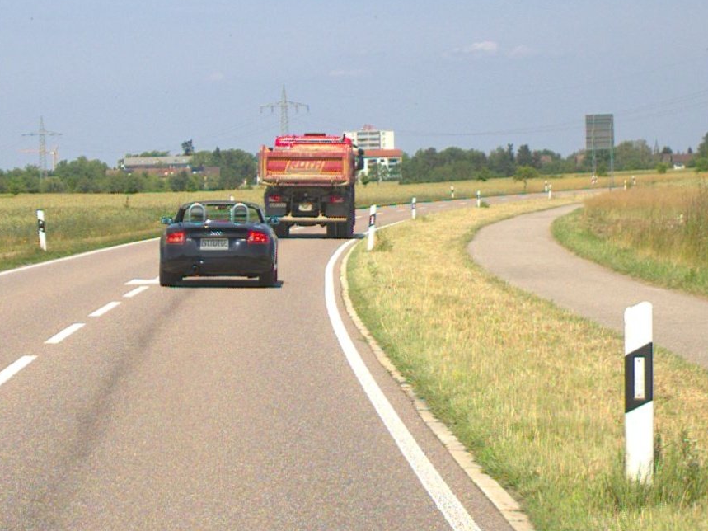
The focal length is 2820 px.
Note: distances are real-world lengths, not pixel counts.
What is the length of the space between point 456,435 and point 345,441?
0.86m

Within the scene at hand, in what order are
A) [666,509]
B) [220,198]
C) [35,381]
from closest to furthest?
[666,509], [35,381], [220,198]

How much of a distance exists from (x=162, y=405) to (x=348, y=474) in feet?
14.4

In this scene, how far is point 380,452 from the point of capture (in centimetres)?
1636

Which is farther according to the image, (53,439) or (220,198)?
(220,198)

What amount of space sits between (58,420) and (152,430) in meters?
0.96

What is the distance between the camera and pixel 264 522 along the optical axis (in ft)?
42.0

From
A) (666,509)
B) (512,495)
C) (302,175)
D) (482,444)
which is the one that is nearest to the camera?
(666,509)

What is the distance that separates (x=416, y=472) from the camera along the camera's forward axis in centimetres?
1516

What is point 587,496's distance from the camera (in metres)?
13.5

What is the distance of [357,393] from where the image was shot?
20580mm

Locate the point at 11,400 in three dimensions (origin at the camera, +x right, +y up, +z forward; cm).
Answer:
(-238, -93, 1958)

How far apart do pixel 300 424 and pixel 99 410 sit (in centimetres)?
164

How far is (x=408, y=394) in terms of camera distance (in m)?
20.3

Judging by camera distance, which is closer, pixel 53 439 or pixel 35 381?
pixel 53 439

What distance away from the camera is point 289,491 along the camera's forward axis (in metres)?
14.2

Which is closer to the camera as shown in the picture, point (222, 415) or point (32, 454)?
point (32, 454)

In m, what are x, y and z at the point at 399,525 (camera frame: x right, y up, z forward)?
(0.20, -1.16, 12.75)

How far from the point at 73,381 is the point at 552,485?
8.11 m

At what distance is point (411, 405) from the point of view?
19478 millimetres

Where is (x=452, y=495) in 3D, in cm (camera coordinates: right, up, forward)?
(48, -113, 1402)

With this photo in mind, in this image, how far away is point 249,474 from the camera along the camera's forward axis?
14804mm

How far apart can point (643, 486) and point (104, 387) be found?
28.7 ft
